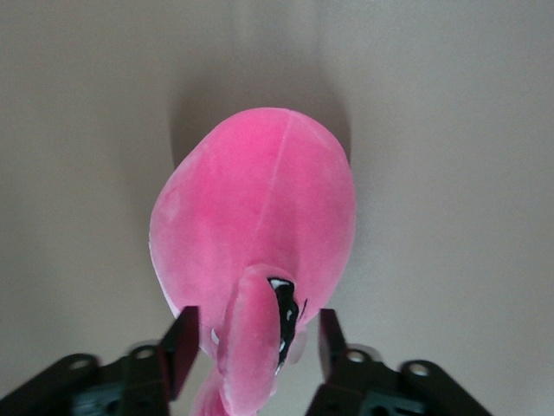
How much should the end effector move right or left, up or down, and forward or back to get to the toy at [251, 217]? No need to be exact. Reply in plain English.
5mm to the left, 58mm up and 21mm forward, gripper frame.

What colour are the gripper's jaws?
Black

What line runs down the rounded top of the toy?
A stitched seam

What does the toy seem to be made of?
It seems to be made of soft, plush fabric.

